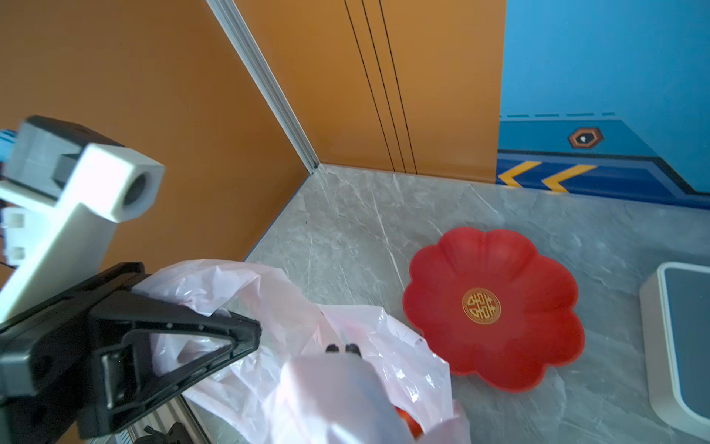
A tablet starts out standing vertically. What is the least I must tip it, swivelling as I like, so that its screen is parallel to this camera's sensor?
46°
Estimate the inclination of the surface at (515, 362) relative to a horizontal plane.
45°
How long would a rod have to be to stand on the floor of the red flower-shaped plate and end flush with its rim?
49 millimeters
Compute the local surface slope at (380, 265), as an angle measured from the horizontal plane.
0°
